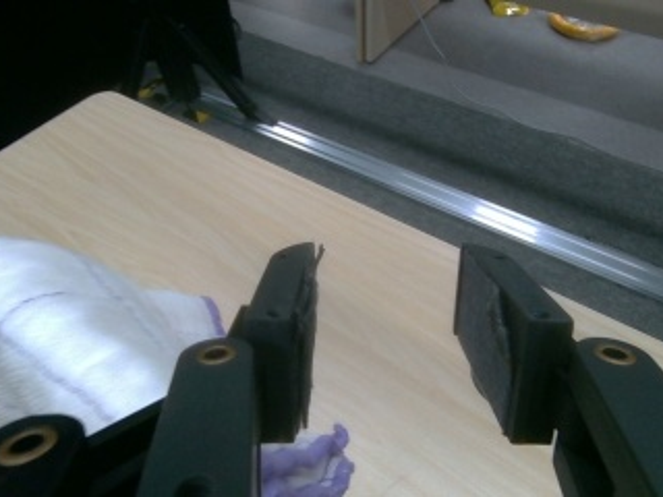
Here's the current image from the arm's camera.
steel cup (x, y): Not in frame.
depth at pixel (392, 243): 15.5 inches.
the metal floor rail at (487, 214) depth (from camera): 47.1 inches.
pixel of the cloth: (40, 311)
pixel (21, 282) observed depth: 5.6 inches.
